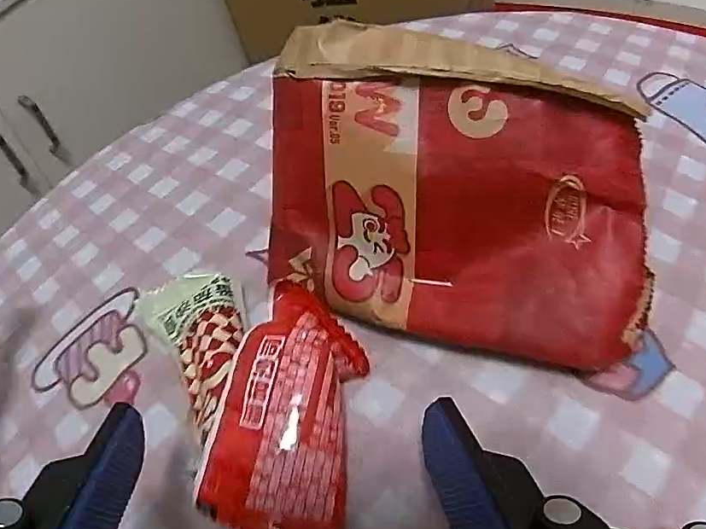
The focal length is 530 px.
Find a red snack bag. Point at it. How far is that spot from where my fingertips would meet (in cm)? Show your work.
Where the fingertips would meet: pixel (288, 419), depth ≈ 12.9 cm
Red snack bag: pixel (273, 470), depth ≈ 12.1 cm
Ahead = object depth - fingertip depth = 12.1 - 12.9 = -0.8 cm
Right of the fingertips ≈ -0.4 cm
Down from the fingertips ≈ 1.1 cm
Straight-line distance = √(ahead² + right² + down²) = √((-0.8)² + (-0.4)² + 1.1²) = 1.4 cm
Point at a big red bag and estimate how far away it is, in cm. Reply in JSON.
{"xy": [458, 193], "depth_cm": 13.2}
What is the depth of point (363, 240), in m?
0.149
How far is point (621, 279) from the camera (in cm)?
11.8
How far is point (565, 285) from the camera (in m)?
0.123
